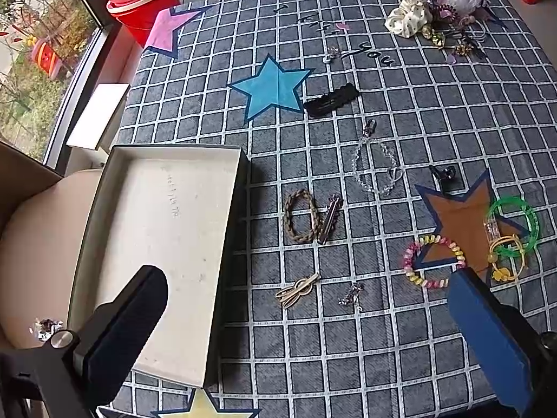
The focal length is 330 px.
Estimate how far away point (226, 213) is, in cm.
40.8
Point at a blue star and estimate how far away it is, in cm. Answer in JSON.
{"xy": [272, 86], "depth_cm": 49.9}
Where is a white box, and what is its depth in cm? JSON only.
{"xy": [161, 235], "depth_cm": 40.2}
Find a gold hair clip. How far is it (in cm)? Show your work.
Pixel: (298, 289)
Edge pixels: (279, 301), (320, 278)
Size in pixels = √((320 − 279)² + (301 − 278)²) = 47 px
True size ≈ 5.3 cm
Distance from the camera = focal length × true size ÷ size in pixels = 330 × 5.3 ÷ 47 = 37.2 cm
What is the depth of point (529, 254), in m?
0.34
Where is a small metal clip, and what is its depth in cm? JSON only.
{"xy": [329, 217], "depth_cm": 38.6}
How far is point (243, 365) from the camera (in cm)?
32.5
